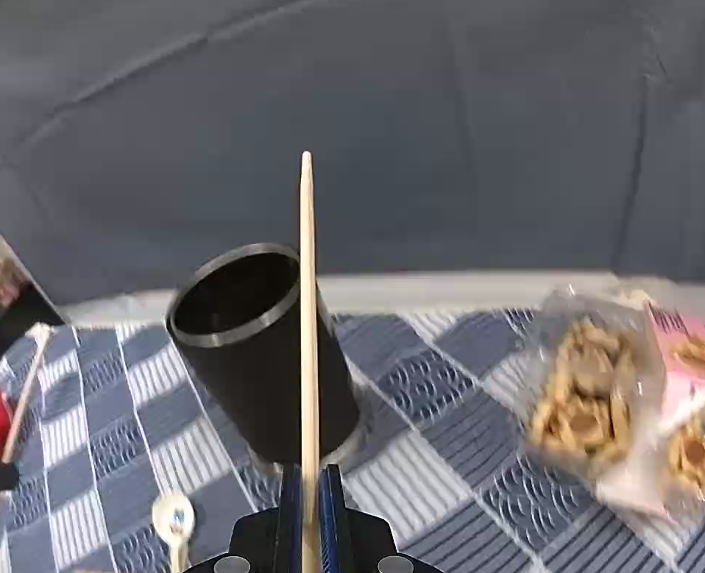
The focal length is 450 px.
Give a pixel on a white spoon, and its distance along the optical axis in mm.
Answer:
(174, 518), 331 mm

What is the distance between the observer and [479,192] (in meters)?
0.414

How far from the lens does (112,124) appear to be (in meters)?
0.448

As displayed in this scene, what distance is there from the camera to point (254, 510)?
0.332 metres

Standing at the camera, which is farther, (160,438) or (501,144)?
(160,438)

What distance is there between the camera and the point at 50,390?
1.743 ft

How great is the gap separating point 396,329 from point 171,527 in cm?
28.7

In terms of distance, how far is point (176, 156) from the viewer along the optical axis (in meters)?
0.464

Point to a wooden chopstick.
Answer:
[307, 335]

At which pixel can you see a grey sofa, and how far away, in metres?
[376, 99], 0.378 metres

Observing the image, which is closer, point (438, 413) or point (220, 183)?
point (438, 413)

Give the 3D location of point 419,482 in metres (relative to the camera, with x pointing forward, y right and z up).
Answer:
(0.320, 0.054, -0.147)

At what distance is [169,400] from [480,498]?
341mm

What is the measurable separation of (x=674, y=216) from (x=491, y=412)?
0.269 metres

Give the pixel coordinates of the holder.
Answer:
[266, 357]

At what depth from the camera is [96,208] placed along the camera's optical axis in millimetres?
544

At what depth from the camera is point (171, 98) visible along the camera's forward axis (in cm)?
41.4

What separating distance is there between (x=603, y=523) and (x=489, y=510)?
0.292 feet

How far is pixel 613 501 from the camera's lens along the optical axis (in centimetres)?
25.7

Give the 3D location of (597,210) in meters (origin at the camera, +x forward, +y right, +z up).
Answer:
(0.386, 0.235, 0.081)

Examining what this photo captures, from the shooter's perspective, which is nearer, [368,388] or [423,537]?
[423,537]
